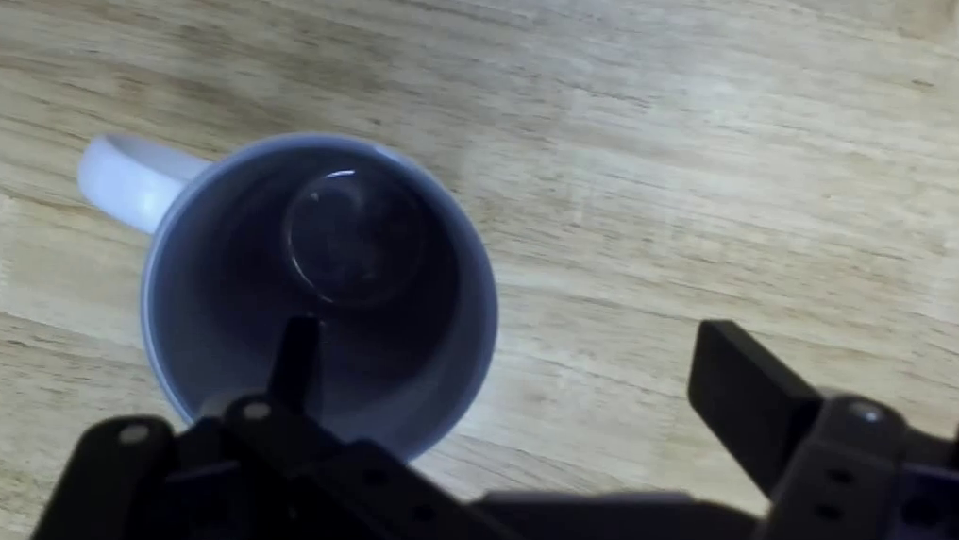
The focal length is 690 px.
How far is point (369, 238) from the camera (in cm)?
27.5
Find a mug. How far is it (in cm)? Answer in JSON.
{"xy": [312, 227], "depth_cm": 27.6}
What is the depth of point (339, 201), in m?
0.273
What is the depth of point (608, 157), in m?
0.278
